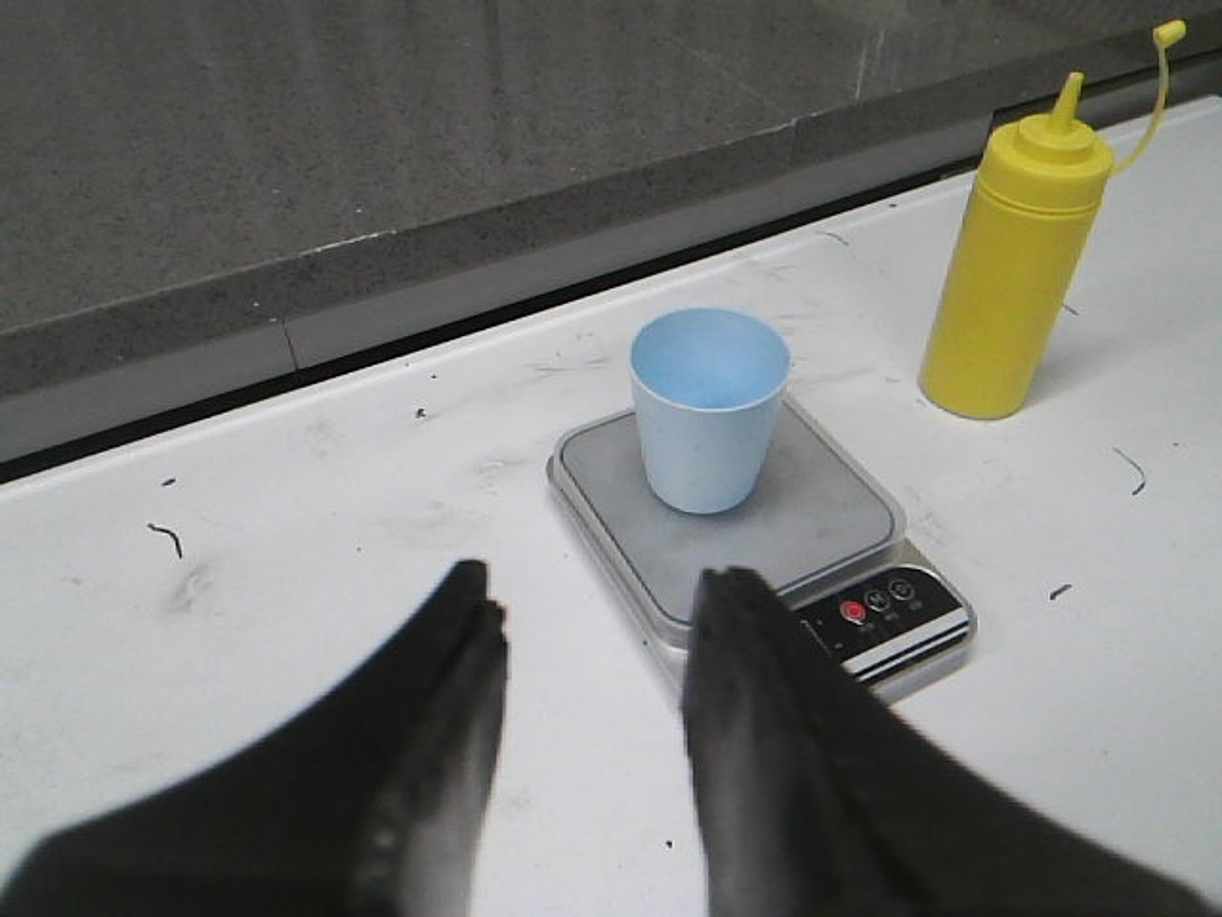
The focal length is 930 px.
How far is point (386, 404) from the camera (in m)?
0.585
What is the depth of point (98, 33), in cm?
78.4
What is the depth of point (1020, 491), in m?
0.525
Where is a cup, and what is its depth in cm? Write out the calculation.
Location: (711, 367)
Opposite edges: (710, 308), (710, 512)
Apparent size = 512 - 308 = 204 px
Actual size ≈ 9.9 cm
Depth = focal length * actual size / apparent size = 930 * 9.9 / 204 = 45.1 cm
